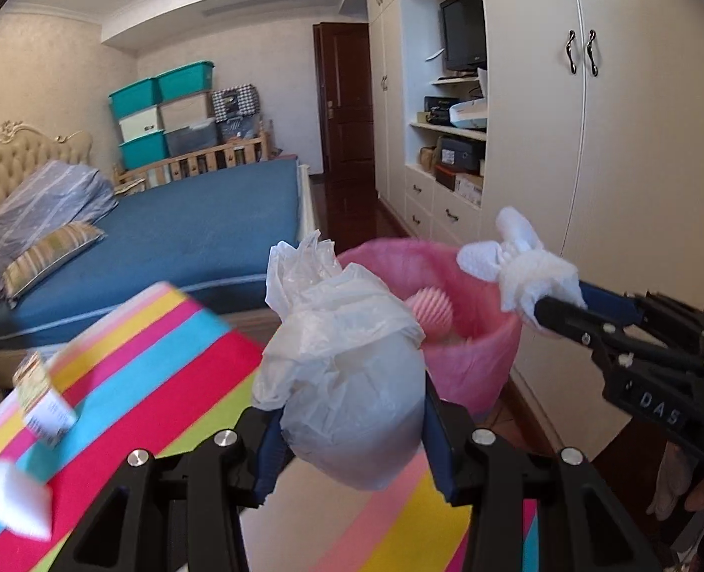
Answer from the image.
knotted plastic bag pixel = (352,375)
